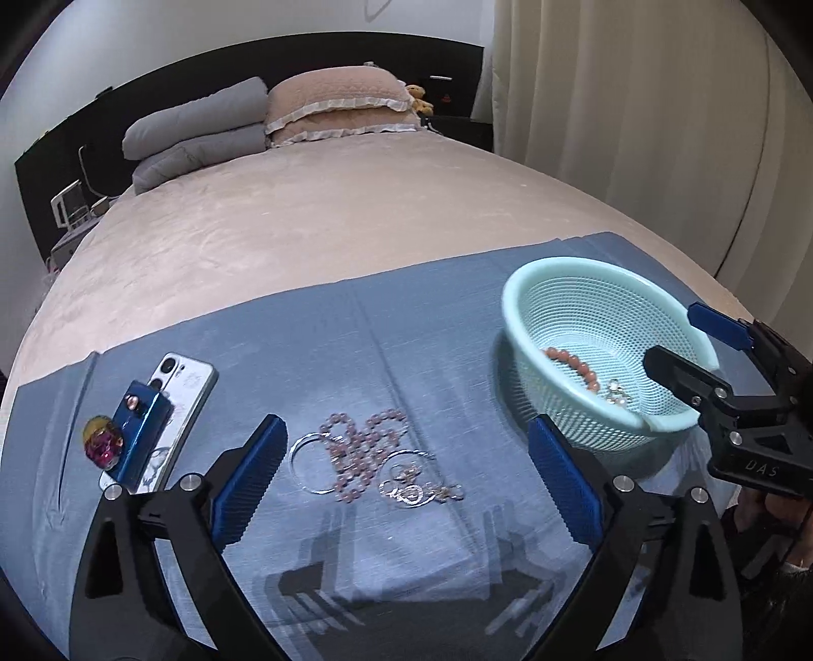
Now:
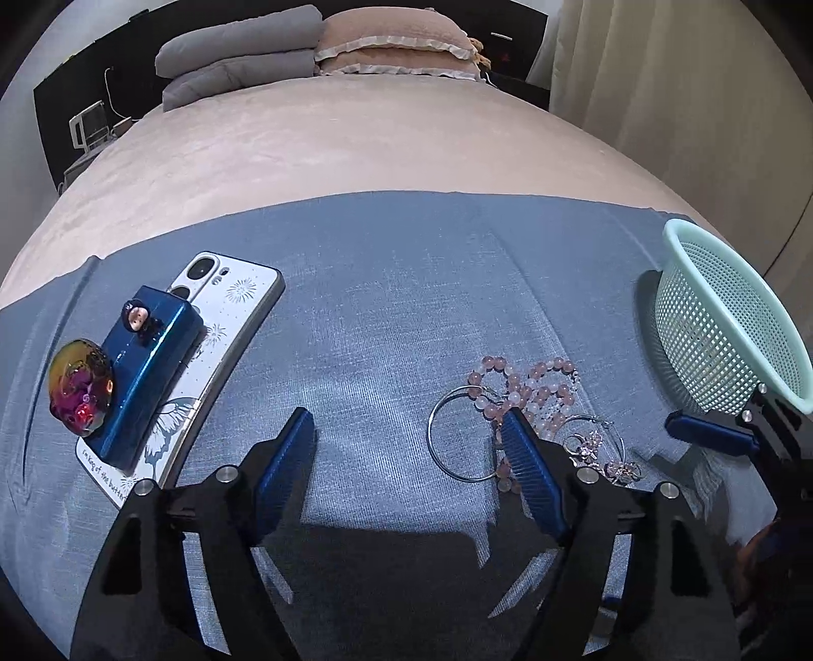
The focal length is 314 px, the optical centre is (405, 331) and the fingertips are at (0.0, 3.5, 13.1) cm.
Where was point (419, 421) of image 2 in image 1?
[288, 456]
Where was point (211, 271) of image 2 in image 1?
[174, 367]
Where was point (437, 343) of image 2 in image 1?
[307, 406]
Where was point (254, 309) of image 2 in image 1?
[200, 392]
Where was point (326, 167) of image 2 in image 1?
[250, 271]
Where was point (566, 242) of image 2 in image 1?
[434, 306]
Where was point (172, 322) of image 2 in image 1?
[152, 404]
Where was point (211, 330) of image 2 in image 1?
[176, 407]
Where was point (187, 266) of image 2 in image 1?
[160, 363]
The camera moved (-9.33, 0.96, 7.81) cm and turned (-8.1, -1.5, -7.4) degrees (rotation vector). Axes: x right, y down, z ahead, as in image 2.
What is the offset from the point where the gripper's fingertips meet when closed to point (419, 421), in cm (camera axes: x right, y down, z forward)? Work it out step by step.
Match in image 1: (288, 456)
Lens distortion: too large to triangulate
Depth ≈ 13.5 cm
Right of the camera = (x - centre x) × depth / focal length = (419 - 405) × 13.5 / 314 = 0.6 cm
Down from the camera = (y - centre y) × depth / focal length = (421 - 331) × 13.5 / 314 = 3.9 cm
Offset = (right, down, depth) - fingertips = (0.6, 3.9, 13.5) - (0.0, 3.5, 13.1) = (0.6, 0.4, 0.4) cm
Between the fingers? yes
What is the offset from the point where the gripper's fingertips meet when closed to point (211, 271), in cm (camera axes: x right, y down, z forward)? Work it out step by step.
Match in image 1: (174, 367)
Lens distortion: too large to triangulate
Depth ≈ 16.4 cm
Right of the camera ≈ -12.0 cm
Down from the camera ≈ -3.7 cm
Offset = (right, down, depth) - fingertips = (-12.0, -3.7, 16.4) - (0.0, 3.5, 13.1) = (-12.0, -7.2, 3.3) cm
Between the fingers? no
